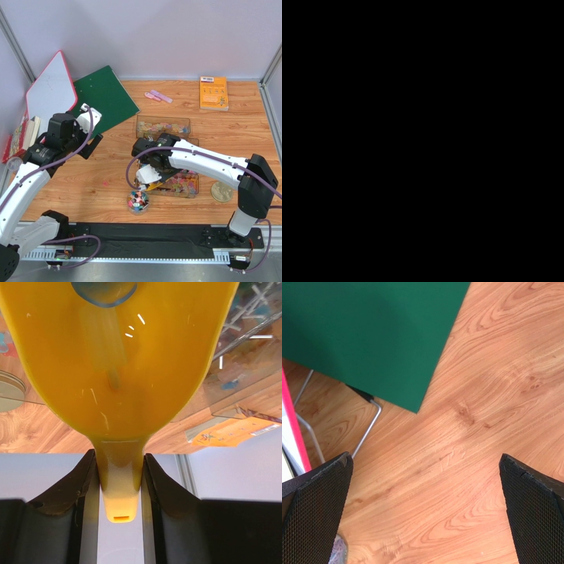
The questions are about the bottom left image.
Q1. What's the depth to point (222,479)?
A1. 74.9cm

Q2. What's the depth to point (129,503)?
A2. 12.0cm

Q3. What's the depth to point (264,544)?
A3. 3.1cm

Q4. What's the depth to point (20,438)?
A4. 44.1cm

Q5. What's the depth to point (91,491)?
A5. 9.0cm

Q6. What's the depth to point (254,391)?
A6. 43.0cm

